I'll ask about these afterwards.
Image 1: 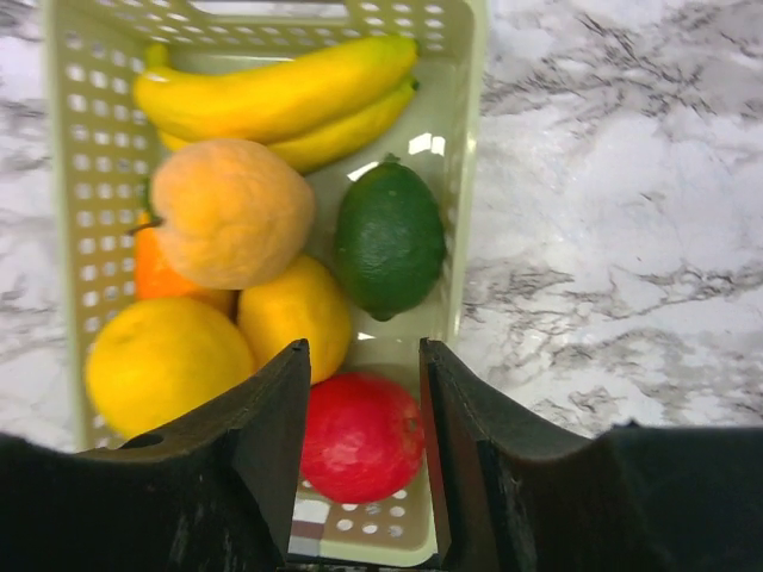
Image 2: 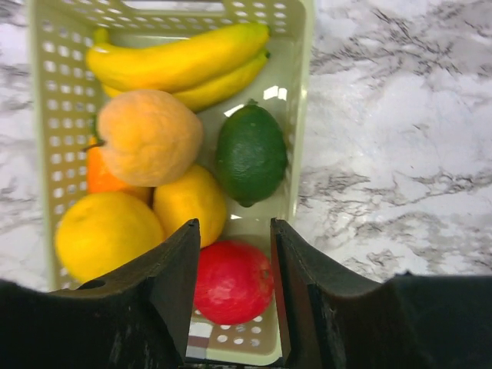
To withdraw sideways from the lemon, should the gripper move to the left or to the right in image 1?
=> Right
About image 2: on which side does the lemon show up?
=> Left
